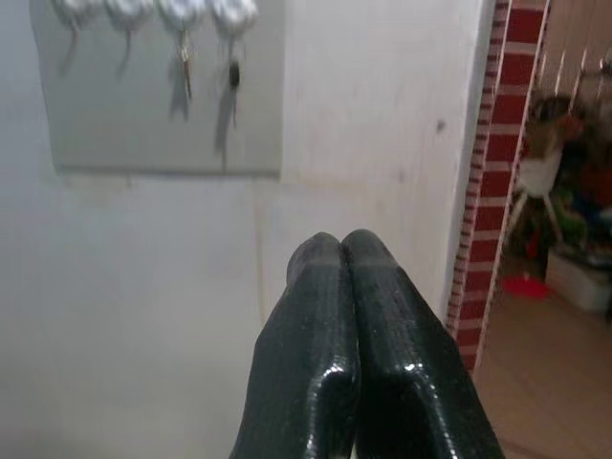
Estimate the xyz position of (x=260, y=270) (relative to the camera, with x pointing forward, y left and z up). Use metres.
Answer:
(0.564, 0.067, -0.064)

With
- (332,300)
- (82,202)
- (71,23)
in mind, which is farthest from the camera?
(82,202)

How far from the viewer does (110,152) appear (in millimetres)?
495

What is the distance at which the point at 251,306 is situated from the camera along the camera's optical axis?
1.903ft

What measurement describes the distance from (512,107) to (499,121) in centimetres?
2.2

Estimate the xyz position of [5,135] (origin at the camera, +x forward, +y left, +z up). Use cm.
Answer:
(47.9, 37.6, 11.4)

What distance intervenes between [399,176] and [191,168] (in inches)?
11.21

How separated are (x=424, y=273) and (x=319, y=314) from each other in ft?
1.83

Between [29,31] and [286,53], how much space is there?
0.30 meters

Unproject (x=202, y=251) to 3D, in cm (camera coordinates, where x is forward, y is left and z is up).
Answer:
(54.8, 14.8, -3.7)

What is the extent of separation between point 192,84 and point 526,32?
0.41 meters

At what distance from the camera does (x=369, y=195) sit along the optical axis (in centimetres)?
54.6

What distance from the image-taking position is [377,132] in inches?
20.50

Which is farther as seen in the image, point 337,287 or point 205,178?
point 205,178

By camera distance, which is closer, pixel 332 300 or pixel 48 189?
pixel 332 300

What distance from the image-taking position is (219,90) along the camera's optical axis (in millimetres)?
478

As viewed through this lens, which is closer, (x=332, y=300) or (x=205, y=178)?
(x=332, y=300)

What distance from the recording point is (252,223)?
1.775ft

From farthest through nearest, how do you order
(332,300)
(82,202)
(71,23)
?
1. (82,202)
2. (71,23)
3. (332,300)

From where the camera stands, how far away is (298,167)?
523 mm

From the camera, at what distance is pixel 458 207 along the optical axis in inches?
22.12

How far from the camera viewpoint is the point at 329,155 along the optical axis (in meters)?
0.52

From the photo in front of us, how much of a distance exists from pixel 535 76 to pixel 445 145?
13.5 centimetres
